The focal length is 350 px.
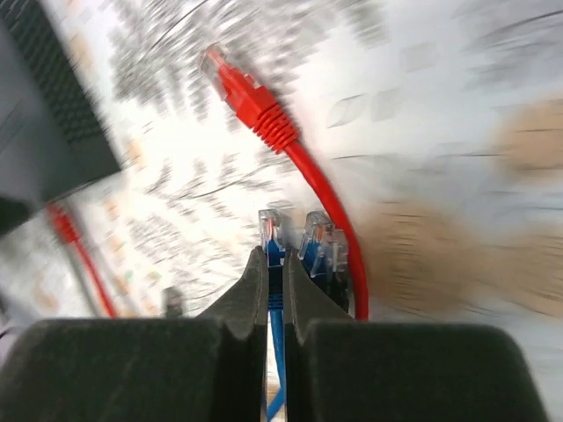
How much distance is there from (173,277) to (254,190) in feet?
0.341

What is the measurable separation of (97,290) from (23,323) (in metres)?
0.396

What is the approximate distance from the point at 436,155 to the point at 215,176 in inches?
3.77

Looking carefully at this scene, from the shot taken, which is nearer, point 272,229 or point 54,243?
point 272,229

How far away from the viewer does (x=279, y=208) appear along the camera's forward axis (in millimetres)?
146

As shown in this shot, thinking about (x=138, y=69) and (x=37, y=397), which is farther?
(x=138, y=69)

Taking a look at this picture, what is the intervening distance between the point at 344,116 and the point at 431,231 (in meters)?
0.048

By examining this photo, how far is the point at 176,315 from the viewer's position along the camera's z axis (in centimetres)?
24.0

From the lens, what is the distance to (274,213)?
14.9 cm

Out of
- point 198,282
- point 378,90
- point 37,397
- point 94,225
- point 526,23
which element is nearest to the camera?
point 37,397

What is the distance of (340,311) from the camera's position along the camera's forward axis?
0.085m

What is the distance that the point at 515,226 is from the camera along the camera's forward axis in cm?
9.8

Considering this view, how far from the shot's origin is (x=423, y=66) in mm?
95

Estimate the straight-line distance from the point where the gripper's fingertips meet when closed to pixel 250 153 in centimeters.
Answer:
4.6

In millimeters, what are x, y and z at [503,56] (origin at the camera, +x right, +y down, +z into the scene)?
(55, -39, 85)

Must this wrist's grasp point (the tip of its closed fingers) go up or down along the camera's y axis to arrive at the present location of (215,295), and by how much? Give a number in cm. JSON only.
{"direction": "down", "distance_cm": 2.8}

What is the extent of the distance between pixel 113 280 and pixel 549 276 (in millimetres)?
282

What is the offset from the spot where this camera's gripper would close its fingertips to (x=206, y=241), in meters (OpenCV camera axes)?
(-0.039, -0.005, 0.036)

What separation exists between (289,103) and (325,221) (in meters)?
0.046

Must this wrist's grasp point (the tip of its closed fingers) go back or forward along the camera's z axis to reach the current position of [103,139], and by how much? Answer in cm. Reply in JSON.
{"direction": "forward", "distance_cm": 4.5}

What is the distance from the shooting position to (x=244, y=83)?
0.406ft

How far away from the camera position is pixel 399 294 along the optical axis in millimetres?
130

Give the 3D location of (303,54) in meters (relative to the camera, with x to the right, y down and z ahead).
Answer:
(0.007, -0.053, 0.113)

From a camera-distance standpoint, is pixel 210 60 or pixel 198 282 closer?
pixel 210 60

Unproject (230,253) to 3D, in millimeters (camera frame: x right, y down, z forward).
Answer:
(-27, 20, 177)

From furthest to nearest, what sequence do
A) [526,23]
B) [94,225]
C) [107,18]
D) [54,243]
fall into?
[54,243], [94,225], [107,18], [526,23]

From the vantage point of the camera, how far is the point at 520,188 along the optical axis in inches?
3.70
